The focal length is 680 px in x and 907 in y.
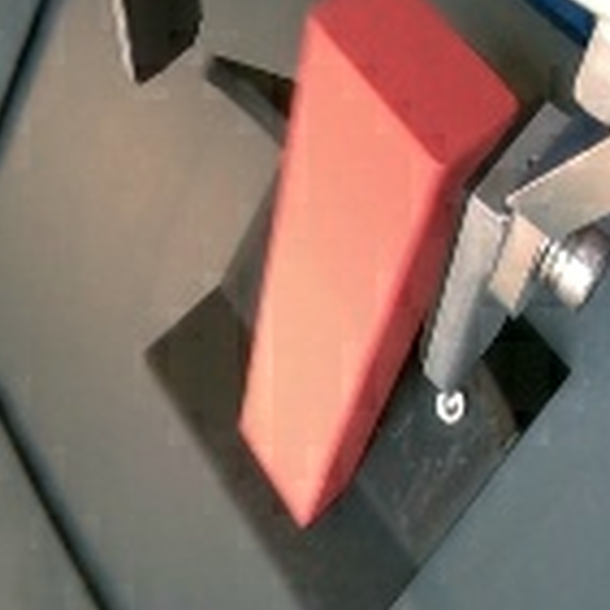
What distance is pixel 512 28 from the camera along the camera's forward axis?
23.3cm

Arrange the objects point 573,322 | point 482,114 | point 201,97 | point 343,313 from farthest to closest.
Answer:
point 201,97 > point 573,322 > point 343,313 > point 482,114

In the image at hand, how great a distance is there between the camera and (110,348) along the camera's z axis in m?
0.335

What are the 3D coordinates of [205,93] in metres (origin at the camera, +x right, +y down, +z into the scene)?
(-0.044, -0.070, 0.296)

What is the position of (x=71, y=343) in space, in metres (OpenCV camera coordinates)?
(-0.123, 0.015, 0.349)

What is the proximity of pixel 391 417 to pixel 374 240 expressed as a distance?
112 mm

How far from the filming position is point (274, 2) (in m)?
0.276

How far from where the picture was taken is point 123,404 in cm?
33.4

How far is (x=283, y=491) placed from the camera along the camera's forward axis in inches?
9.97

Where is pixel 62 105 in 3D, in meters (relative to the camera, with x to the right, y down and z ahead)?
(-0.125, -0.077, 0.341)

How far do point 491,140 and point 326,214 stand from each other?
0.137 ft

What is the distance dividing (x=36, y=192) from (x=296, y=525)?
204 mm

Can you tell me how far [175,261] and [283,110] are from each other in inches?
4.50

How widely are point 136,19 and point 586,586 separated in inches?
7.77

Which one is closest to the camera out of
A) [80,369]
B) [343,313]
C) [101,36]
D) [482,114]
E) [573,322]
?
[482,114]

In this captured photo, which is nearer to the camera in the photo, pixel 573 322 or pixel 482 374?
pixel 482 374

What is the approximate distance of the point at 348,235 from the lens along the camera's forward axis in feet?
0.525

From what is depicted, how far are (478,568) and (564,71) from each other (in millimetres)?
134

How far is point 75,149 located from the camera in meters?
0.338

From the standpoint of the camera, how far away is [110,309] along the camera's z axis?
0.333m

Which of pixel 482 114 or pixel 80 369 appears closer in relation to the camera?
pixel 482 114

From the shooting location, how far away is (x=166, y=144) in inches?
12.18

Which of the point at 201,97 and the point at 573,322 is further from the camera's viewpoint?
the point at 201,97
